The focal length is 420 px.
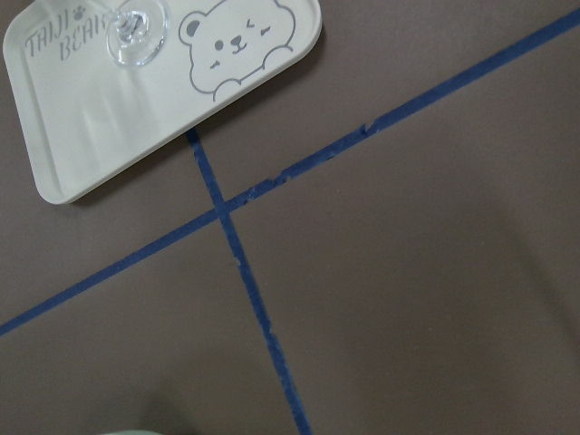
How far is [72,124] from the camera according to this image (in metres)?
0.409

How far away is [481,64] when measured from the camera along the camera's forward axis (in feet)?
0.926

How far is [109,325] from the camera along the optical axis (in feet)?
1.214

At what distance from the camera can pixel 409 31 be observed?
0.302 meters

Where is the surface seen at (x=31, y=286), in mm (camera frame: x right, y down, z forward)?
(-254, 69, 409)

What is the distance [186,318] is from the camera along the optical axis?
34.3 cm

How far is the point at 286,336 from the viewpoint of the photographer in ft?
1.020

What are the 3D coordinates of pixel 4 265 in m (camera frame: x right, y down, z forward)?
(-0.291, 0.050, 0.425)

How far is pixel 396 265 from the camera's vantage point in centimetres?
28.9

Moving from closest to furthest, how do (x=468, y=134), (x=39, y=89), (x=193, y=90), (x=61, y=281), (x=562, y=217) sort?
(x=562, y=217)
(x=468, y=134)
(x=193, y=90)
(x=61, y=281)
(x=39, y=89)

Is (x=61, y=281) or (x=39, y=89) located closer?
(x=61, y=281)

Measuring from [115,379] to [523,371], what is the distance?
315 millimetres

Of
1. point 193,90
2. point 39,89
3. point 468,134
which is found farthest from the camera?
point 39,89

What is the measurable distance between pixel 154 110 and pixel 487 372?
0.332 meters

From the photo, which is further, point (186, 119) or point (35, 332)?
point (35, 332)

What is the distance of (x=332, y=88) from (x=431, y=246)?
5.45 inches

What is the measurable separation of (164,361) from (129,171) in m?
0.169

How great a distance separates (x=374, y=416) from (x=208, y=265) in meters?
0.166

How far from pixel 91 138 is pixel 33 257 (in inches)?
5.23

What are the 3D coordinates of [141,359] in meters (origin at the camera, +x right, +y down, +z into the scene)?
(-0.126, 0.121, 0.354)

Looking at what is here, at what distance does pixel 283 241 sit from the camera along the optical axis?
320 mm

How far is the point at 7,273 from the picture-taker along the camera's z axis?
0.422 meters

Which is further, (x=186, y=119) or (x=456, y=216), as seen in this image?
(x=186, y=119)
